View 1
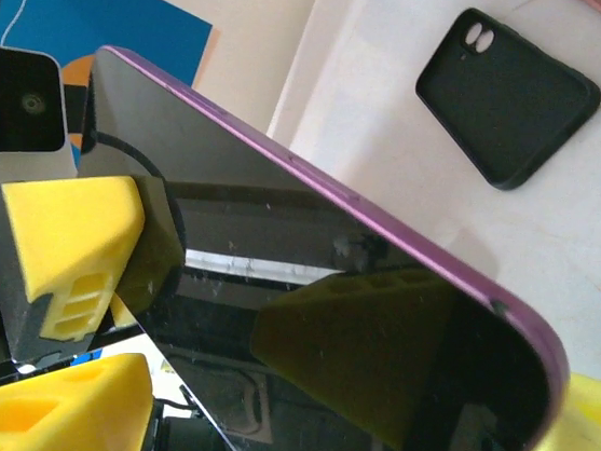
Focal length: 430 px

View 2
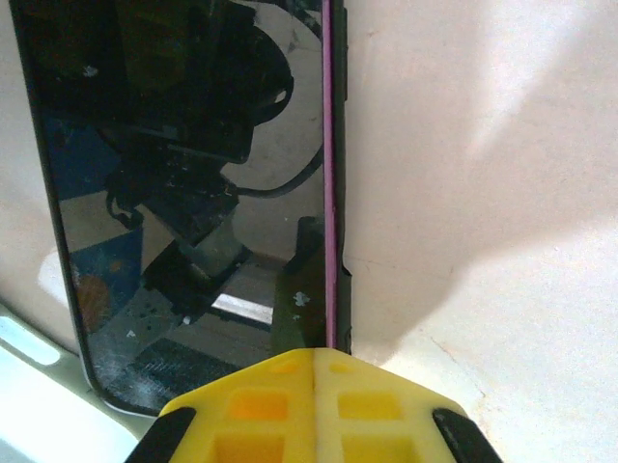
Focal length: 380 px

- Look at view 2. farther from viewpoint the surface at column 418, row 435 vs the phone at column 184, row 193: the phone at column 184, row 193
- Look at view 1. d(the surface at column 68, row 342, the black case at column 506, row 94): 0.276 m
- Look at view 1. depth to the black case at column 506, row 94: 0.269 m
